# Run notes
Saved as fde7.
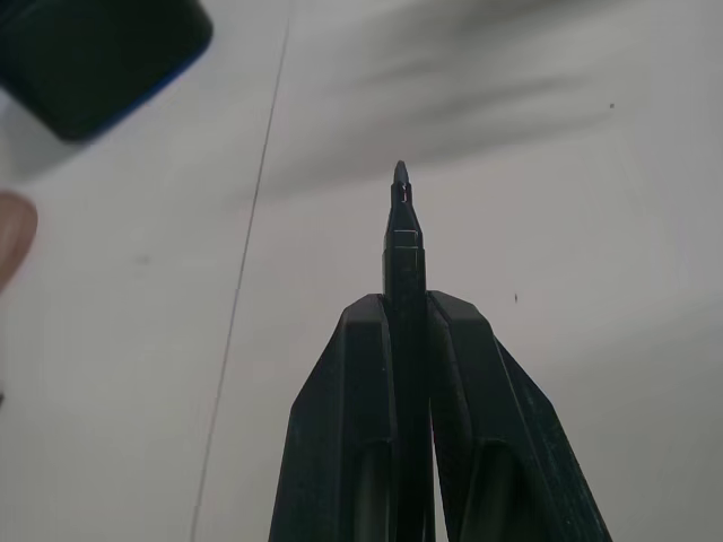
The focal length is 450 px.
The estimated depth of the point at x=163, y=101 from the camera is 42.8 centimeters.
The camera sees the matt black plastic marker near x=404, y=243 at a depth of 9.6 centimeters.
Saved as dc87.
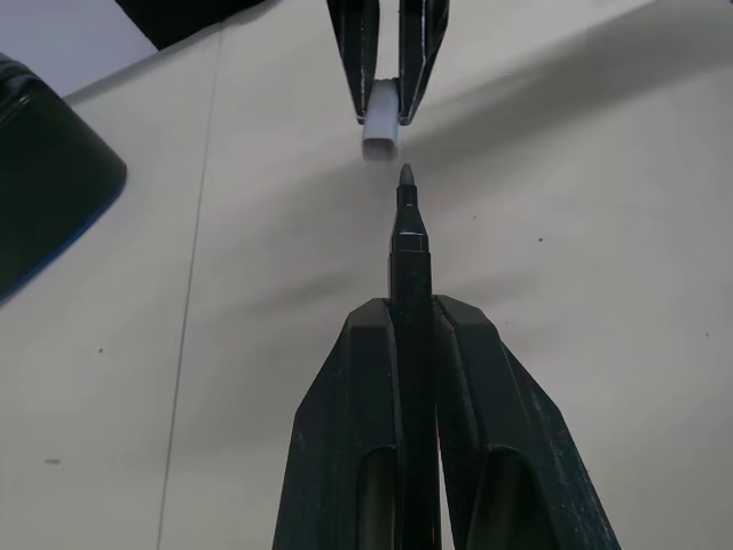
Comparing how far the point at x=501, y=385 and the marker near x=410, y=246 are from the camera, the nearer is the point at x=501, y=385.
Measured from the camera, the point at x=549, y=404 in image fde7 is 6.5 centimeters away.
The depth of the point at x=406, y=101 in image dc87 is 14.4 centimeters.
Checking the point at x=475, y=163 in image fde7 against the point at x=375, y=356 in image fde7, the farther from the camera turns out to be the point at x=475, y=163 in image fde7.
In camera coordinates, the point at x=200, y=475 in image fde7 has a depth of 21.9 centimeters.
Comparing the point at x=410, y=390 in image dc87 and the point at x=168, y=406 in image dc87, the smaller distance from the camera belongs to the point at x=410, y=390 in image dc87.
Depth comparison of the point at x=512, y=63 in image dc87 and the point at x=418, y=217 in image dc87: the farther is the point at x=512, y=63 in image dc87.
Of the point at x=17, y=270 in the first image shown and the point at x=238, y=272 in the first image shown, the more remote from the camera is the point at x=17, y=270 in the first image shown.
